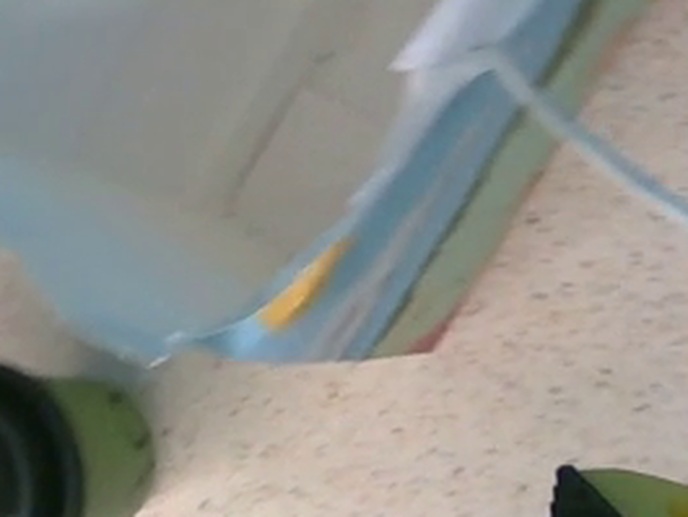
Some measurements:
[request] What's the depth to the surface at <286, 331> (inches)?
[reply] I'd estimate 8.5in.
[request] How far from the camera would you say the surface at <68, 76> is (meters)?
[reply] Around 0.297m.
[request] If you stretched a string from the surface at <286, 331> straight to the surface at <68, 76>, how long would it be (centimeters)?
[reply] They're about 12.8cm apart.
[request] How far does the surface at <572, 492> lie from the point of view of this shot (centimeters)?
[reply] It's 9.4cm away.
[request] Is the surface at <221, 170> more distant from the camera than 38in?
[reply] no
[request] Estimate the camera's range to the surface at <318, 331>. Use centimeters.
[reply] That's 24.4cm.
